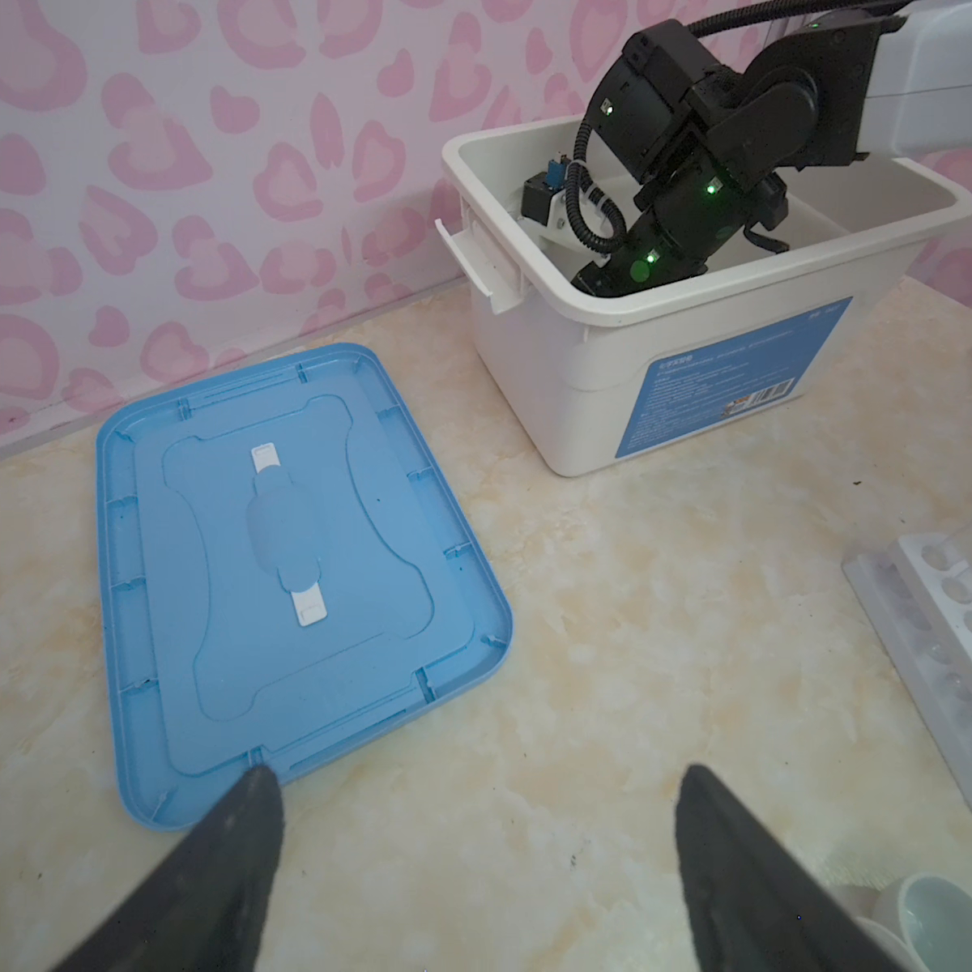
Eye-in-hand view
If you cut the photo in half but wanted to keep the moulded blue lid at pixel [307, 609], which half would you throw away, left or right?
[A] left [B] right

[B]

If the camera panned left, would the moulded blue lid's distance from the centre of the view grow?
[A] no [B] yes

[A]

